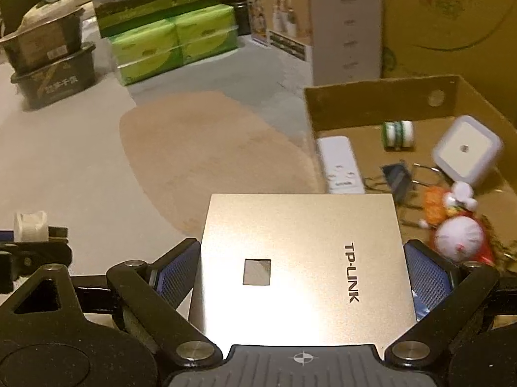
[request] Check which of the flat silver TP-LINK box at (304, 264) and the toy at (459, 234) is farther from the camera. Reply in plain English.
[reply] Between the flat silver TP-LINK box at (304, 264) and the toy at (459, 234), the greater distance from the camera belongs to the toy.
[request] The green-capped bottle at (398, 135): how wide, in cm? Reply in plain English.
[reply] The physical width of the green-capped bottle at (398, 135) comes out to 3.8cm.
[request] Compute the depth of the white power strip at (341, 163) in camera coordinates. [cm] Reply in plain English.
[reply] The camera sees the white power strip at (341, 163) at a depth of 38.6cm.
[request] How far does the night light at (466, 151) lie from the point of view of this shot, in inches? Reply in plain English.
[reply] The z-distance from the camera to the night light at (466, 151) is 14.0in.
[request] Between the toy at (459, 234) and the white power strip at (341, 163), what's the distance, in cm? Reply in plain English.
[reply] The toy at (459, 234) and the white power strip at (341, 163) sit about 15.5cm from each other.
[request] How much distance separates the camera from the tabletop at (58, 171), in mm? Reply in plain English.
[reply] From the viewpoint of this photo, the tabletop at (58, 171) is 445mm away.
